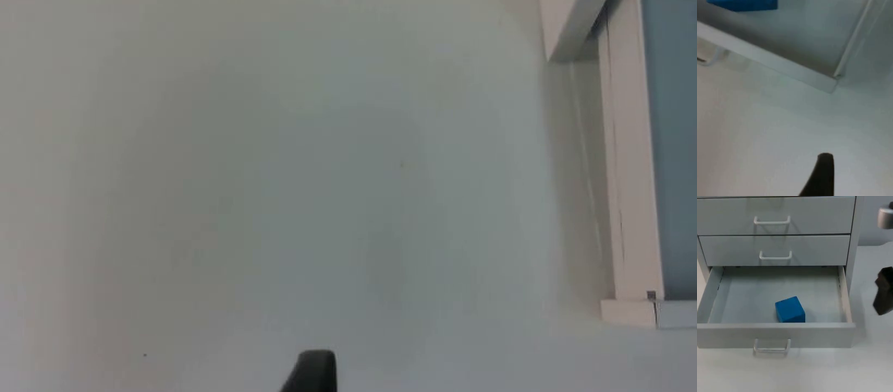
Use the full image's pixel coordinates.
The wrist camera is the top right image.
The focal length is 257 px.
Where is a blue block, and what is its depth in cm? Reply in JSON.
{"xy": [742, 1], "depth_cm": 22.9}
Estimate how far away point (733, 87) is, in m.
0.287
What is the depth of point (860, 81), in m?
0.271
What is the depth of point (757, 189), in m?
0.284
